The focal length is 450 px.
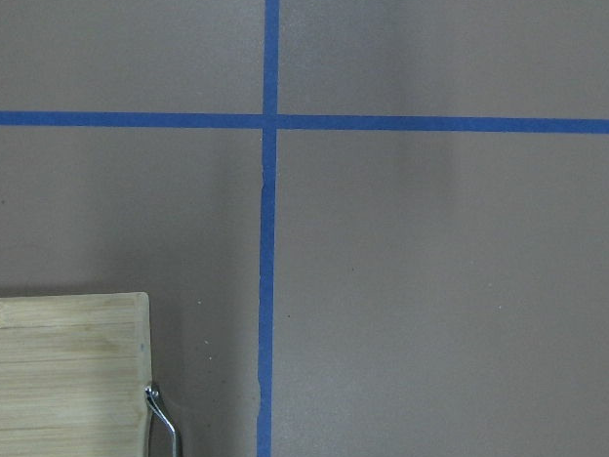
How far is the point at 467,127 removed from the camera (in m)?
0.323

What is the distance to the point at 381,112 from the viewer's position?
32.2 centimetres

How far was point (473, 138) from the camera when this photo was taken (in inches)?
12.70

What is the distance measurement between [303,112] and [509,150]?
151 millimetres

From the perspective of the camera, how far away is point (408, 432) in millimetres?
323

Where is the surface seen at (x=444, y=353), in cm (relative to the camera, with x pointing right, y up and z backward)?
(10.1, -9.0, -32.3)

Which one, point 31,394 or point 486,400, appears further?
point 486,400

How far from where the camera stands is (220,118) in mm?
320

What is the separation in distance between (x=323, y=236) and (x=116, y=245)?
0.481ft

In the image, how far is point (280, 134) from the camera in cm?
32.1

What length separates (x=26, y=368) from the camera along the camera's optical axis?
0.300m

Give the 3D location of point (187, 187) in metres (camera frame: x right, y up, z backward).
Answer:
(-0.083, 0.029, -0.320)

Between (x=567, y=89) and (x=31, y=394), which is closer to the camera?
(x=31, y=394)

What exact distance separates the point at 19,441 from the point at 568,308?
391 millimetres

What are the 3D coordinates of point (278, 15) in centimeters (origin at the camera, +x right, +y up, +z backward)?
(-1.8, 15.2, -32.0)

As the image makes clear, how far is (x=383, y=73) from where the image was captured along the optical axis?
0.321m

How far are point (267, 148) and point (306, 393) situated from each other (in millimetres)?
176

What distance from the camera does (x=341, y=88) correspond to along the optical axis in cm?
32.1

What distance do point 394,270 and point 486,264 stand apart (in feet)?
0.218

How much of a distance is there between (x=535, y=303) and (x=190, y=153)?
26.9 cm
